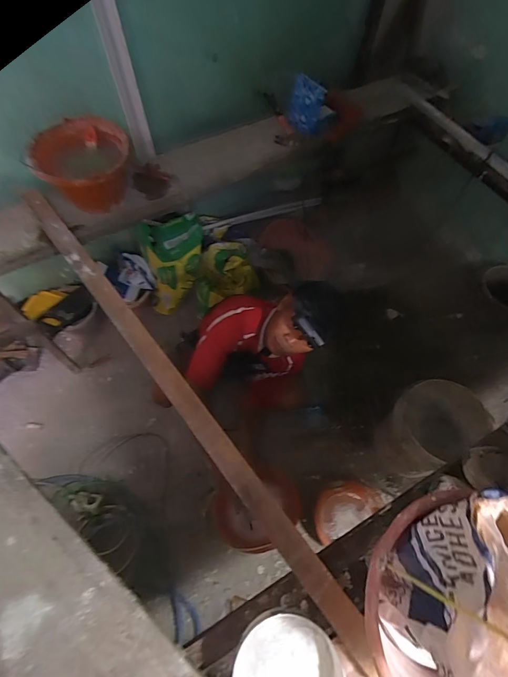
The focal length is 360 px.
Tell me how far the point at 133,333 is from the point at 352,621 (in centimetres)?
72.0

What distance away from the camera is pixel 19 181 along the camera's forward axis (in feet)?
4.024

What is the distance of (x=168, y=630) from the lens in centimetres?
121.0

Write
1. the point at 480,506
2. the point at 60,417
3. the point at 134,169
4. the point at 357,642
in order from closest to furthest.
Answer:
the point at 480,506, the point at 357,642, the point at 134,169, the point at 60,417

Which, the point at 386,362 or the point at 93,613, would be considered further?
the point at 386,362

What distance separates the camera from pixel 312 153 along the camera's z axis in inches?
51.55

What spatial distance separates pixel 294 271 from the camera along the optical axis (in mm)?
2101

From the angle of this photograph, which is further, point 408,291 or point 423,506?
point 408,291

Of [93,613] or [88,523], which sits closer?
[93,613]

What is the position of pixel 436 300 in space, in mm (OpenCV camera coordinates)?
(961, -201, 1899)

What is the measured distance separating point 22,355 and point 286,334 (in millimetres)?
1362

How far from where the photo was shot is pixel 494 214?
1.674 meters

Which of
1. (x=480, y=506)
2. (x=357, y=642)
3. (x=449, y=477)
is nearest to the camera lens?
(x=480, y=506)

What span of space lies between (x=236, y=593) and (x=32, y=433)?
106.0cm

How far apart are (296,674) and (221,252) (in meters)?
1.439

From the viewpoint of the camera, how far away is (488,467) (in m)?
0.737

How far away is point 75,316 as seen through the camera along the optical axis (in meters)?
1.632

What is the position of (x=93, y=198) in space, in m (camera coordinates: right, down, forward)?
(-0.449, -0.390, 1.005)

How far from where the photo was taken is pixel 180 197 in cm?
122.3

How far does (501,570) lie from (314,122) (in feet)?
4.230

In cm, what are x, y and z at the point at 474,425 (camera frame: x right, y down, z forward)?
(75.1, 29.7, 122.9)

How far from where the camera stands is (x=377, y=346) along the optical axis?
177.4 centimetres

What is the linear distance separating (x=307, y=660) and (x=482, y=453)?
0.514 metres
